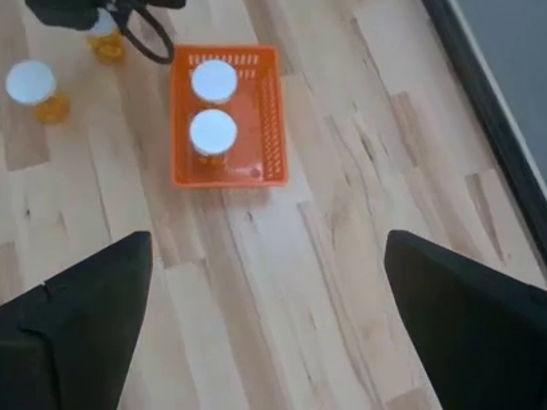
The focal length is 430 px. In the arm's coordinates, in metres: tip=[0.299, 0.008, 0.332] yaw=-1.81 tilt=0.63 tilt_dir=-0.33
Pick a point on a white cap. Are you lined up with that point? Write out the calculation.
White cap: pixel (214, 125)
Where the gripper would land if lowered vertically: (216, 280)
Gap right in the picture ≈ -0.006 m
Gap up in the picture ≈ 0.144 m
Picture right, in the arm's axes = (cos(yaw), sin(yaw)) = (cos(-1.81), sin(-1.81)) = (-0.237, -0.972)
Picture up, in the arm's axes = (-sin(yaw), cos(yaw)) = (0.972, -0.237)
Move = gap right · picture right + gap up · picture up = -0.006 · (-0.237, -0.972) + 0.144 · (0.972, -0.237) = (0.141, -0.028) m
Target = tip + move = (0.299, 0.008) + (0.141, -0.028) = (0.440, -0.020) m
Length of the move = √(0.141² + (-0.028)²) = 0.144 m
Lined up (within 0.02 m)? 0.144 ≥ 0.02, so no
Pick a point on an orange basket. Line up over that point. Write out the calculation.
Orange basket: pixel (252, 165)
Where the gripper would land if lowered vertically: (216, 280)
Gap right in the picture ≈ 0.038 m
Gap up in the picture ≈ 0.123 m
Picture right, in the arm's axes = (cos(yaw), sin(yaw)) = (cos(-1.81), sin(-1.81)) = (-0.237, -0.972)
Picture up, in the arm's axes = (-sin(yaw), cos(yaw)) = (0.972, -0.237)
Move = gap right · picture right + gap up · picture up = 0.038 · (-0.237, -0.972) + 0.123 · (0.972, -0.237) = (0.111, -0.066) m
Target = tip + move = (0.299, 0.008) + (0.111, -0.066) = (0.410, -0.058) m
Length of the move = √(0.111² + (-0.066)²) = 0.129 m
Lined up before moving (within 0.02 m)? 0.129 ≥ 0.02, so no
